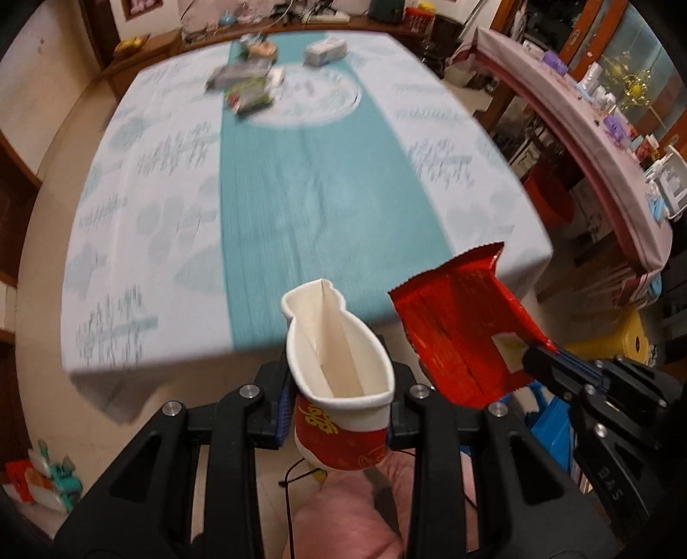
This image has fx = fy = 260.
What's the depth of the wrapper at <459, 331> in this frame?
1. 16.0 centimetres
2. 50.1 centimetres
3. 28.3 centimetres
1
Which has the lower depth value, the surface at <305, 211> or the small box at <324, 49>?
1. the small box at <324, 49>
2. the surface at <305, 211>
2
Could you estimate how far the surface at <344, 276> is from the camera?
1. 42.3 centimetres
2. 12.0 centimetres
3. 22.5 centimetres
3
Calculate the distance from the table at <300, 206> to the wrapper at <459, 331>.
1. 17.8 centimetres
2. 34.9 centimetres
1
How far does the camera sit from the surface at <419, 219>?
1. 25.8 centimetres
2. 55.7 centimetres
1
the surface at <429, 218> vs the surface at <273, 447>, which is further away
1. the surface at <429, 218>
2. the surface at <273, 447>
1
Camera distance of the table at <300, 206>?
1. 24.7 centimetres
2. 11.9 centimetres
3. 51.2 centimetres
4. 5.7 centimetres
1
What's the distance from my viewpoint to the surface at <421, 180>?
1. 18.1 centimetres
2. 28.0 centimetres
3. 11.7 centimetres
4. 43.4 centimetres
2
